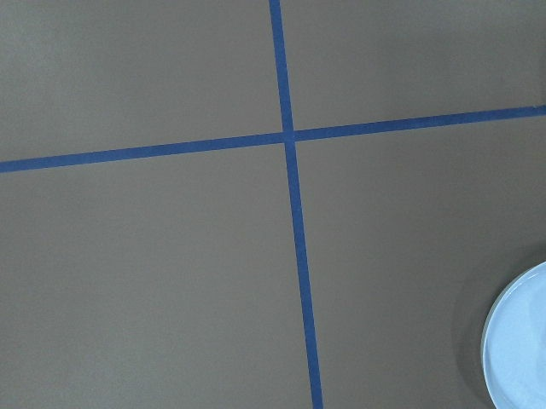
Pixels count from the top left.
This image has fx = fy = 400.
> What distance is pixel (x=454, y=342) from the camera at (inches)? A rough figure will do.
Somewhere near 15 inches.
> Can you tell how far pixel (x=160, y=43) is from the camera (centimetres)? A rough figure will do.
The camera is 36 centimetres from pixel (x=160, y=43).
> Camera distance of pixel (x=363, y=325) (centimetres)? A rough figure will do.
Somewhere near 37 centimetres.
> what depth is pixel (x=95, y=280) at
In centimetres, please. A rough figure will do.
Roughly 37 centimetres from the viewpoint.
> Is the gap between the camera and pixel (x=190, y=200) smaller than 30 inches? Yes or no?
yes
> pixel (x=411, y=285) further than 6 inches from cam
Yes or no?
yes
